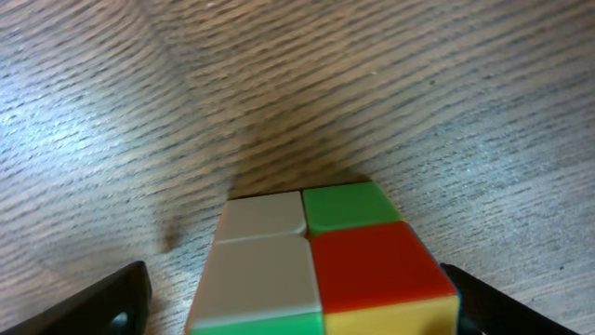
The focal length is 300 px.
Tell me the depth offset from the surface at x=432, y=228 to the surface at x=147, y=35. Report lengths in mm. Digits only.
-27

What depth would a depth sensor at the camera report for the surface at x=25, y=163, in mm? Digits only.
92

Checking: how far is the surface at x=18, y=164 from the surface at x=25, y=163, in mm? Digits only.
2

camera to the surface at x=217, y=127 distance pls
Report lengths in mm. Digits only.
91

